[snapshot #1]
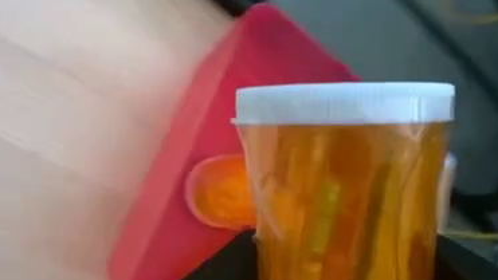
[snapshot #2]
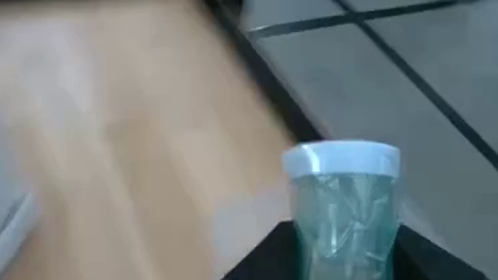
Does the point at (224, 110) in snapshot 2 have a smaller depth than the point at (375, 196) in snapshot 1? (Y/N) N
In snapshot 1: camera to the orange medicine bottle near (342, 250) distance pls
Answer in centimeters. 7.7 centimeters
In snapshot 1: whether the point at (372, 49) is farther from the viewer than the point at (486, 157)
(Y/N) N
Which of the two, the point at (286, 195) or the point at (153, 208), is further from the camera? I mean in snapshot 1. the point at (153, 208)
